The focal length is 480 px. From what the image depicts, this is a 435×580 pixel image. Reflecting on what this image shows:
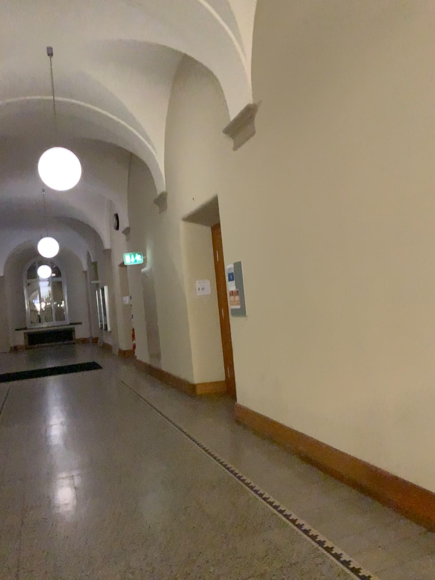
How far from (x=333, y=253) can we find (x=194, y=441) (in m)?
2.51

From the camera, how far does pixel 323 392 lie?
3.83 m

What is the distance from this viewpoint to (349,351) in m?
3.49

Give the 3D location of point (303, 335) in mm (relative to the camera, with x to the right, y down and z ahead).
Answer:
(737, 437, 4070)

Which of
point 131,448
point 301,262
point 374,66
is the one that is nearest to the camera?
point 374,66

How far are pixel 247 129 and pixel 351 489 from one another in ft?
10.9

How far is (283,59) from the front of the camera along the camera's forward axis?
4.02 meters

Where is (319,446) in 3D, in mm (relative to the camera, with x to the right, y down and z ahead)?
(834, 1318, 3895)

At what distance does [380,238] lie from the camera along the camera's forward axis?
10.1 feet

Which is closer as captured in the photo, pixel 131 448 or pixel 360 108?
pixel 360 108

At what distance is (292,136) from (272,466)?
277cm

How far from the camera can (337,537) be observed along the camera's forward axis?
9.22 feet

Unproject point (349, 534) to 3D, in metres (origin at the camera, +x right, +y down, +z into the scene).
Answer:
(0.78, 1.47, 2.82)

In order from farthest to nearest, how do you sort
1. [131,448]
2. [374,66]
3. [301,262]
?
[131,448] > [301,262] > [374,66]

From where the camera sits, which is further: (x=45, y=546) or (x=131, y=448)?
(x=131, y=448)

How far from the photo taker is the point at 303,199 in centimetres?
389

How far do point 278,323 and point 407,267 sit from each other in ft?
5.80

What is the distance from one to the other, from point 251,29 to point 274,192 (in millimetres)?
1588

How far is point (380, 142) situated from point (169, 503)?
288 cm

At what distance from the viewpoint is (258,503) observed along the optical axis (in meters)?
3.38

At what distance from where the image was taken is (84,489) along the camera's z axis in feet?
12.8

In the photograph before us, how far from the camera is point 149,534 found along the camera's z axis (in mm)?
3076
